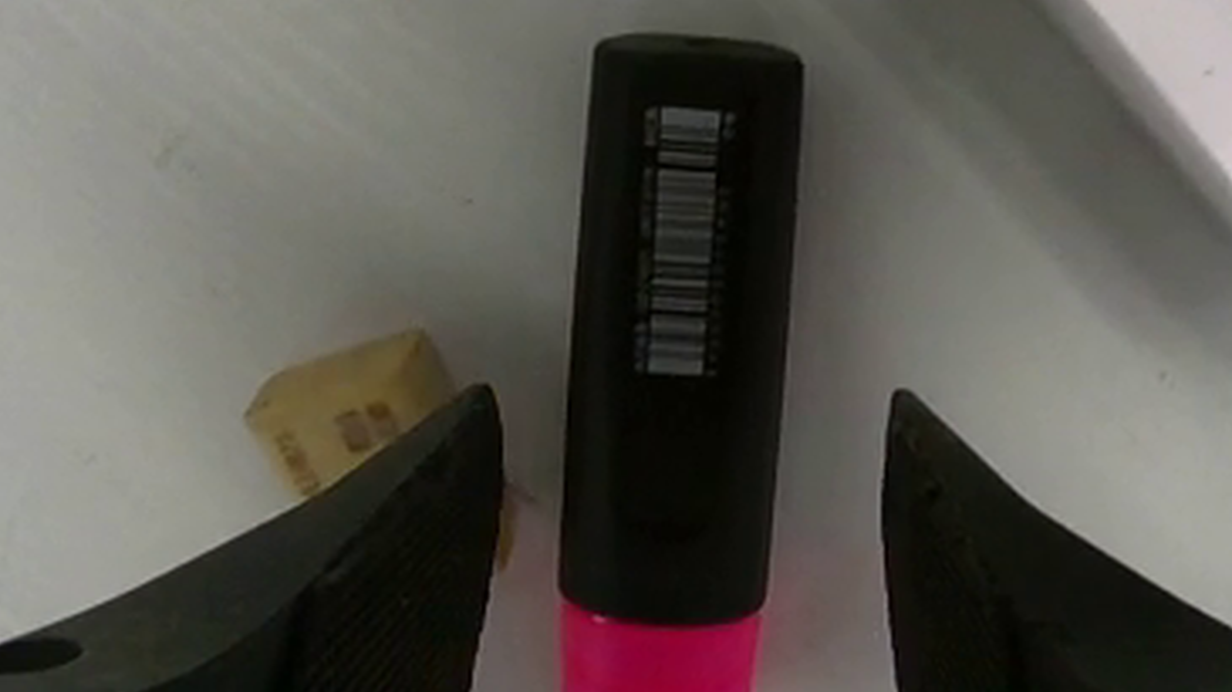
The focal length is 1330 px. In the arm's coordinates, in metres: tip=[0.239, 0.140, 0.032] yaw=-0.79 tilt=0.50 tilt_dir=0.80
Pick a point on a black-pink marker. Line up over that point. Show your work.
Black-pink marker: at (693, 133)
Going straight down, the gripper lands at: (691, 386)
Gap right in the picture ~ 0.001 m
Gap up in the picture ~ 0.030 m
Picture right, in the arm's axes = (cos(yaw), sin(yaw)) = (cos(-0.79), sin(-0.79)) = (0.704, -0.710)
Picture up, in the arm's axes = (-sin(yaw), cos(yaw)) = (0.710, 0.704)
Move = gap right * picture right + gap up * picture up = 0.001 * (0.704, -0.710) + 0.030 * (0.710, 0.704) = (0.022, 0.020) m
Goal = tip + move = (0.239, 0.140) + (0.022, 0.020) = (0.261, 0.160) m
Length of the move = sqrt(0.022**2 + 0.020**2) = 0.030 m
Lined up already (within 0.02 m)? 0.030 >= 0.02, so no
